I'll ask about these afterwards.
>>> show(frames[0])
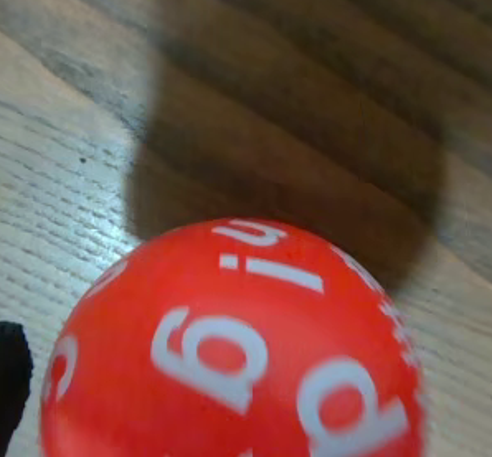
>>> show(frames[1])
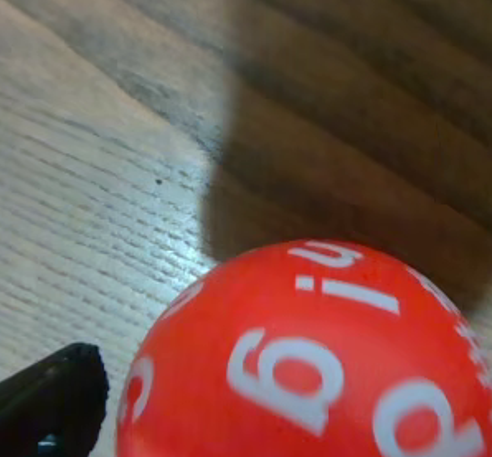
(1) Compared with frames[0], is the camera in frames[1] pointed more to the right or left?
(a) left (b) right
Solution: a
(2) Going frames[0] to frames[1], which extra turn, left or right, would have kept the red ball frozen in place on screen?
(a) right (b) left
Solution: a
